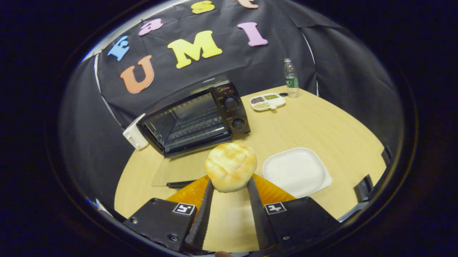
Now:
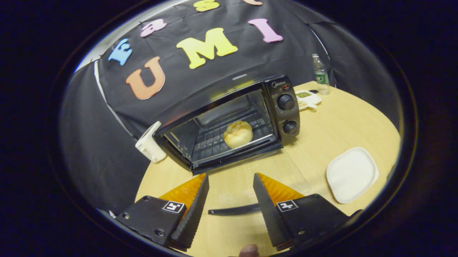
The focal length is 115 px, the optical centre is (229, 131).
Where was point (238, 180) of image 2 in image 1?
[197, 164]
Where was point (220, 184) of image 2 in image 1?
[183, 165]
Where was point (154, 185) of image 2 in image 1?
[135, 168]
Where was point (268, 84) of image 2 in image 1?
[215, 88]
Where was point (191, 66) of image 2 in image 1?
[177, 66]
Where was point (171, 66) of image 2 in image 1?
[160, 65]
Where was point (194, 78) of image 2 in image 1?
[179, 77]
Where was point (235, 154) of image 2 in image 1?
[196, 142]
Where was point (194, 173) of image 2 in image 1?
[165, 156]
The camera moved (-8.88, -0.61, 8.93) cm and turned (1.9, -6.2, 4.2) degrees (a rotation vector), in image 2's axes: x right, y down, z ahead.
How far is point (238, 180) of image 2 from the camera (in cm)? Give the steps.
In image 1: (197, 164)
Lens distortion: too large to triangulate
Depth ~ 26.9 cm
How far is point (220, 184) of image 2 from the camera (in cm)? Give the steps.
In image 1: (183, 165)
Lens distortion: too large to triangulate
Depth ~ 28.2 cm
